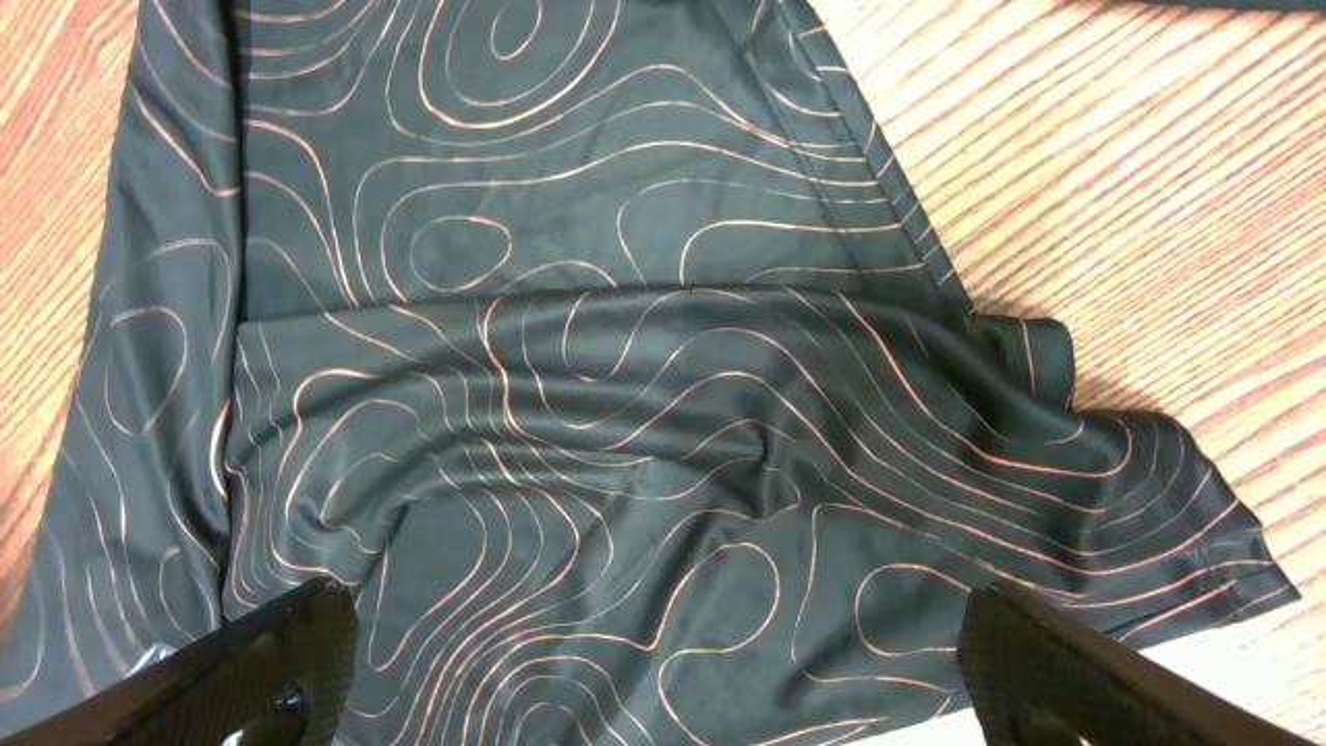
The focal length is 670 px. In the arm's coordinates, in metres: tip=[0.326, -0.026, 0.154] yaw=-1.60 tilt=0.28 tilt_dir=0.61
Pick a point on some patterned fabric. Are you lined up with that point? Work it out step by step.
Patterned fabric: at (550, 365)
Going straight down, the gripper lands at: (732, 378)
Error right in the picture ≈ -0.072 m
Error up in the picture ≈ 0.001 m
Picture right, in the arm's axes = (cos(yaw), sin(yaw)) = (cos(-1.60), sin(-1.60)) = (-0.029, -1.000)
Picture up, in the arm's axes = (-sin(yaw), cos(yaw)) = (1.000, -0.029)
Move = error right × picture right + error up × picture up = -0.072 × (-0.029, -1.000) + 0.001 × (1.000, -0.029) = (0.003, 0.072) m
Goal = tip + move = (0.326, -0.026) + (0.003, 0.072) = (0.329, 0.046) m
Distance to move = √(0.003² + 0.072²) = 0.072 m
Lined up (within 0.02 m)? 0.072 ≥ 0.02, so no
